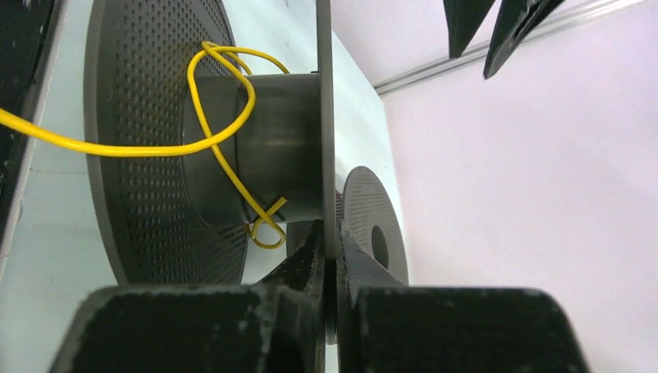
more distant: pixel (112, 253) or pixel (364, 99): Pixel (364, 99).
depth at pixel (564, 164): 69.3 centimeters.
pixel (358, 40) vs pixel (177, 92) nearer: Pixel (177, 92).
